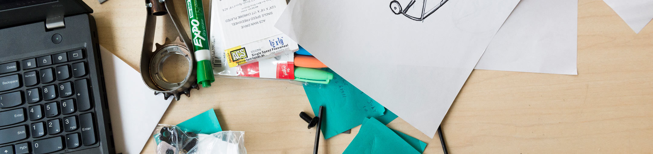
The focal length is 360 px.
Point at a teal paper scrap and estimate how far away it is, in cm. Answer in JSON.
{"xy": [341, 105], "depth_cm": 41.8}
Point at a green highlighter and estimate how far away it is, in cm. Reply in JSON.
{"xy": [312, 75], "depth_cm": 40.3}
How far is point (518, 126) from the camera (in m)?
0.39
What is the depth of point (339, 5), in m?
0.39
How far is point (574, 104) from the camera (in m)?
0.39
